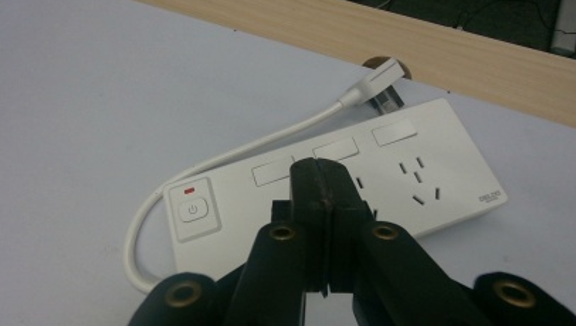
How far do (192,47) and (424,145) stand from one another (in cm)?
22.0

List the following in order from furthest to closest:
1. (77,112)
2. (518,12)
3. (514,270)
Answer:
1. (518,12)
2. (77,112)
3. (514,270)

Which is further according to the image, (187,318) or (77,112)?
(77,112)

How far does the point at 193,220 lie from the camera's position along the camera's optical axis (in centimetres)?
19.6

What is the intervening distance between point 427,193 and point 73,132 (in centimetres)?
27.9

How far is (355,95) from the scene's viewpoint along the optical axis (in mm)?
231

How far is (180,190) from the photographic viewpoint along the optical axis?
20.4 cm

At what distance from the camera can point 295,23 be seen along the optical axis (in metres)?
0.321

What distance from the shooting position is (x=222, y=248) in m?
0.190

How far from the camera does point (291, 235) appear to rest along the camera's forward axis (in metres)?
0.071

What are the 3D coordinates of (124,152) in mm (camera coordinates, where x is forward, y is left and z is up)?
(247, 132, 9)

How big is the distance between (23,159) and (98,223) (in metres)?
0.092

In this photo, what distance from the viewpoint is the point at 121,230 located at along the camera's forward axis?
0.222 m

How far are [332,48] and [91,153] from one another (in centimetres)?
23.6

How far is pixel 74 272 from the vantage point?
212 millimetres

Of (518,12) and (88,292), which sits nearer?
(88,292)

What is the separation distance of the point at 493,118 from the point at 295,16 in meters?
0.212

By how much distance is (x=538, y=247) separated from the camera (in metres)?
0.206

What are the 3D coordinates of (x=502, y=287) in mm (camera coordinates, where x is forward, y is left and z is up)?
(57, -40, -23)

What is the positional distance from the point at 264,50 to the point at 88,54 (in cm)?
16.6

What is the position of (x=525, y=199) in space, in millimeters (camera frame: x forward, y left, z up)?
(219, -171, -26)

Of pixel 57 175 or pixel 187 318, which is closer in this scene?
pixel 187 318

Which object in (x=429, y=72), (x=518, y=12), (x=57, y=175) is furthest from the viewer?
(x=518, y=12)
